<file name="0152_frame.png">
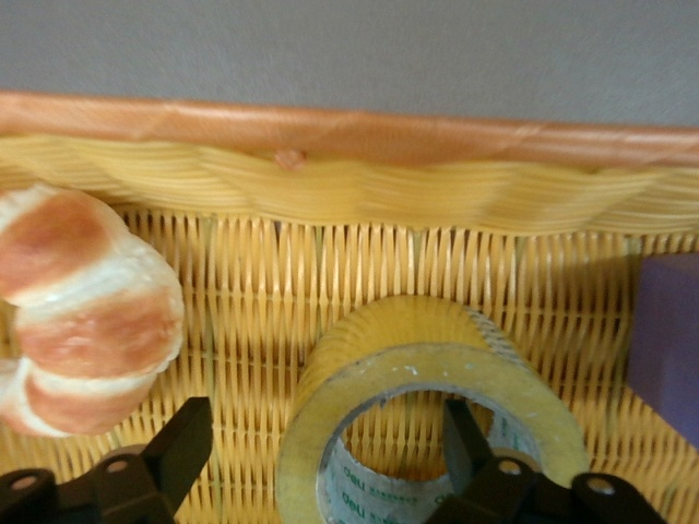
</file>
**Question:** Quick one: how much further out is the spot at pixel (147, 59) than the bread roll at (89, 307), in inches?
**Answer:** 1.1 inches

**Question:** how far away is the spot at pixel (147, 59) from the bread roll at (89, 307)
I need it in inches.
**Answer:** 3.9 inches

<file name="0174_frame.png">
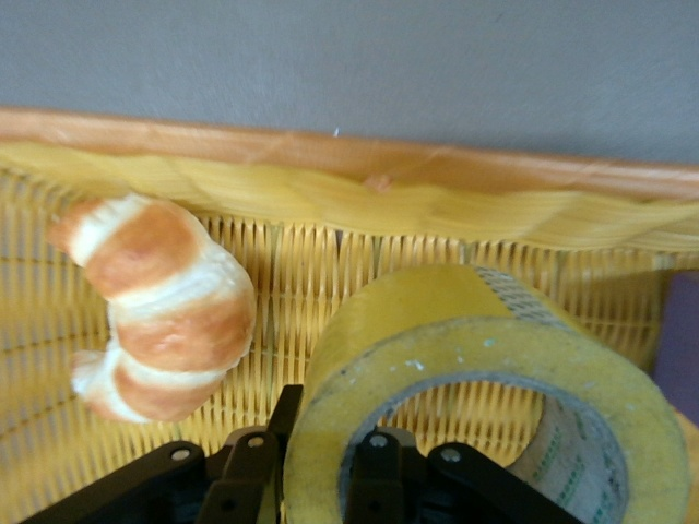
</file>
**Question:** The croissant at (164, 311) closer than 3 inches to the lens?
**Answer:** No

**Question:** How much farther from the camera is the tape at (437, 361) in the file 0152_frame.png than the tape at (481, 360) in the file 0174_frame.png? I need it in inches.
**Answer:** 1.5 inches

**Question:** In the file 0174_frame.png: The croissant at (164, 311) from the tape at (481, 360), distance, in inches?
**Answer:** 4.4 inches

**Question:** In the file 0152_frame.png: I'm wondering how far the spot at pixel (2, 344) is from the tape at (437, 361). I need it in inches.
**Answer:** 7.3 inches

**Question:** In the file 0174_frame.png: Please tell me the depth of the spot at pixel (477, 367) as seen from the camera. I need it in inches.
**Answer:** 4.0 inches

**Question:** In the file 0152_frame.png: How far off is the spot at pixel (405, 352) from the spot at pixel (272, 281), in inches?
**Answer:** 2.8 inches

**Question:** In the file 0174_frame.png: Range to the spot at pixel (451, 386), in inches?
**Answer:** 8.3 inches

